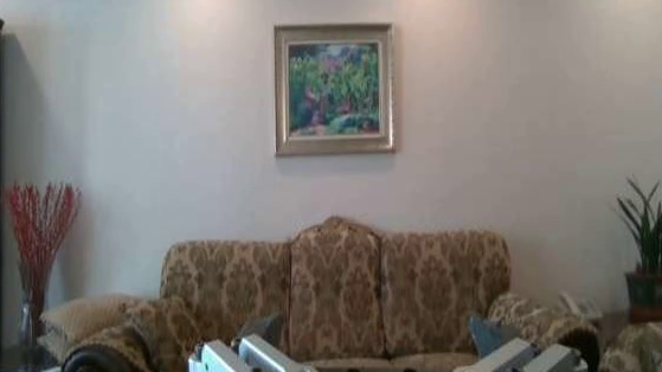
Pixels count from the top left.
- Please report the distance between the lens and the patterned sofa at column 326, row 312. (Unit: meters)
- Approximately 2.24 metres.
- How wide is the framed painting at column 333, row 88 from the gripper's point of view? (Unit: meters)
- Approximately 0.81 metres.
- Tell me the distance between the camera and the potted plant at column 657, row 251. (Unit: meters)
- Approximately 2.40 metres.
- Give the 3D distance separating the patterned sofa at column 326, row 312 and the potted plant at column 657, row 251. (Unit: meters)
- Approximately 2.09 metres.
